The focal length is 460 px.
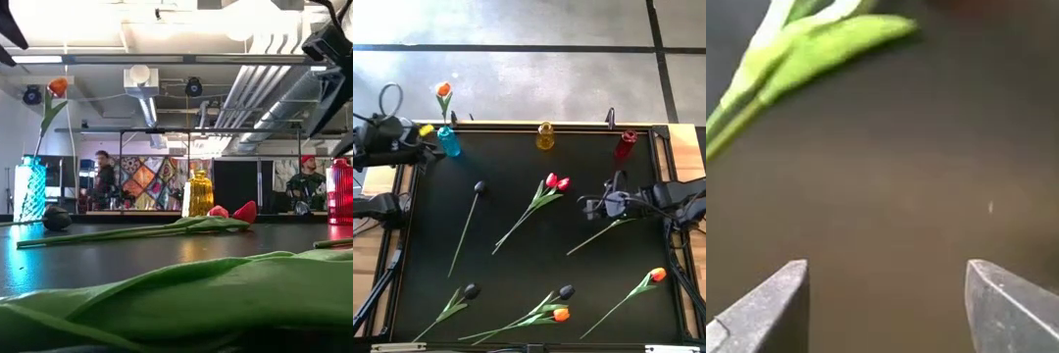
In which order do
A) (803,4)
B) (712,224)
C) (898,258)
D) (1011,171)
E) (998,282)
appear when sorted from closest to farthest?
(998,282)
(1011,171)
(898,258)
(803,4)
(712,224)

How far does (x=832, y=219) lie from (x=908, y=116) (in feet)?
0.228

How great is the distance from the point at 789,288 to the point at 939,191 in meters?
0.143

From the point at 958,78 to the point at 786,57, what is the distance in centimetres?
9.8

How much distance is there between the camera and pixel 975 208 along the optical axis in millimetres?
211

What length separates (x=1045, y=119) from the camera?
0.656ft

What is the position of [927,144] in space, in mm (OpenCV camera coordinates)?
(21, -15, 226)

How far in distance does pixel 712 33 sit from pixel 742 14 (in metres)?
0.030

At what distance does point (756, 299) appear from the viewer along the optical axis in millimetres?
81

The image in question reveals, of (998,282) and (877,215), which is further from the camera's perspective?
(877,215)

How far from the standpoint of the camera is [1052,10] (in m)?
0.202

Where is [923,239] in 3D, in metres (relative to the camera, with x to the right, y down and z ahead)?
(0.019, 0.031, 0.223)

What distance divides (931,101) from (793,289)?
0.158 meters

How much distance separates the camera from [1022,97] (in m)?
0.205

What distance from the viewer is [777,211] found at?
27.2 centimetres

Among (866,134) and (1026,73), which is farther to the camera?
(866,134)

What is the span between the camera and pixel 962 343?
0.209 metres

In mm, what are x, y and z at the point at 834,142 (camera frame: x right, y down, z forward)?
(-27, -18, 254)

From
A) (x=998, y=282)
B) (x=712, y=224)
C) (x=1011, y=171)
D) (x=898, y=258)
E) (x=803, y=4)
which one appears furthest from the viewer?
(x=712, y=224)

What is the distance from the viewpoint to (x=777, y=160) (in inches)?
10.81

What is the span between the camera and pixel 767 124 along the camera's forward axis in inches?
11.05

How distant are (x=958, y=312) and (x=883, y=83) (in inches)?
4.69

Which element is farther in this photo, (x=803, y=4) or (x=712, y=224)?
(x=712, y=224)
